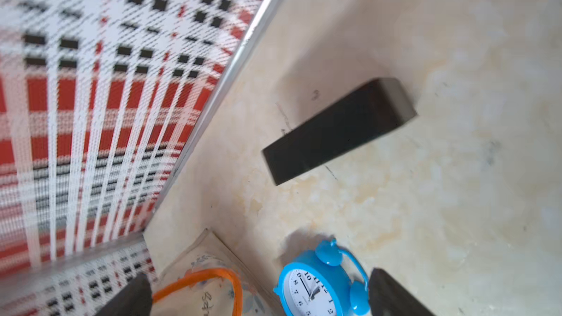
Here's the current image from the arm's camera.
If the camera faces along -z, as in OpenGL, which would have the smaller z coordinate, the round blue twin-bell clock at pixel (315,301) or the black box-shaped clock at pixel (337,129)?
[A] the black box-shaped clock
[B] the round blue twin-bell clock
B
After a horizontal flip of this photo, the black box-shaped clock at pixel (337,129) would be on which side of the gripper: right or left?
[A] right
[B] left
B
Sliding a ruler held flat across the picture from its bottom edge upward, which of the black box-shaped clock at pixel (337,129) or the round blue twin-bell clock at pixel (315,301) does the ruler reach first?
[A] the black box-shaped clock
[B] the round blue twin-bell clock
B
